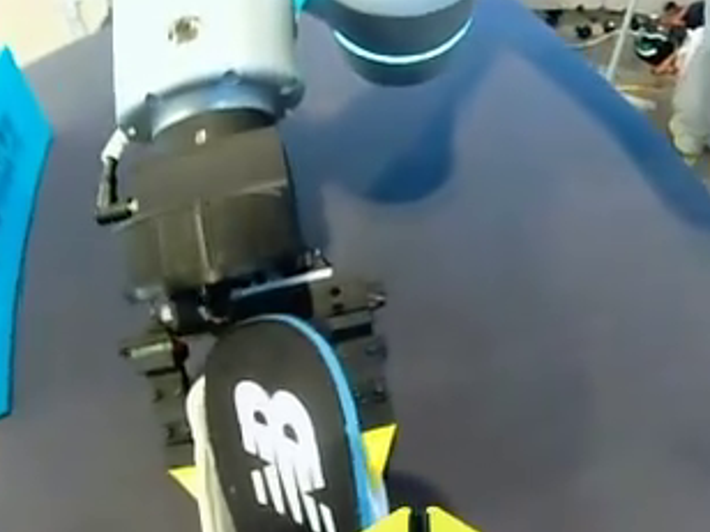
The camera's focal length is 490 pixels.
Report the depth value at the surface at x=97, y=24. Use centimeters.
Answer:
133.0 cm
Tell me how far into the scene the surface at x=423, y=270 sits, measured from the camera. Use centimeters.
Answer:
34.1 cm
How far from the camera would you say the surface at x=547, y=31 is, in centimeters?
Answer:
55.5 cm
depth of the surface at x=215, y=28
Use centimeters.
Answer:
19.1 cm
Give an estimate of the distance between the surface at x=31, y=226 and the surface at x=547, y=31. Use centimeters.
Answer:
64.5 cm
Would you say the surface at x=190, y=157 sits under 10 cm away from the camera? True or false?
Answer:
false
